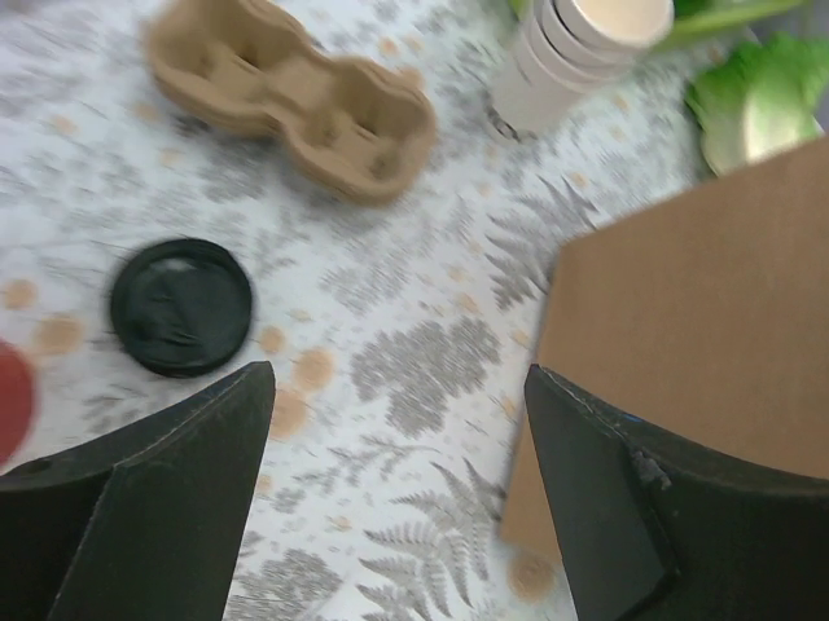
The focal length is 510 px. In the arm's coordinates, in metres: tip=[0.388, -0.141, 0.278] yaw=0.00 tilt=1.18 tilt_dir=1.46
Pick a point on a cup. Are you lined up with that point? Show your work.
Cup: at (605, 25)
Going straight down, the gripper lands at: (313, 428)
Error right in the image ≈ 0.159 m
Error up in the image ≈ 0.255 m
Image right, in the arm's axes = (cos(yaw), sin(yaw)) = (cos(0.00), sin(0.00)) = (1.000, 0.000)
Image up, in the arm's axes = (-sin(yaw), cos(yaw)) = (0.000, 1.000)
Move = error right × image right + error up × image up = 0.159 × (1.000, 0.000) + 0.255 × (0.000, 1.000) = (0.159, 0.255) m
Goal = tip + move = (0.388, -0.141) + (0.159, 0.255) = (0.547, 0.114) m
Length of the move = √(0.159² + 0.255²) = 0.301 m
Lined up (within 0.02 m)? 0.301 ≥ 0.02, so no
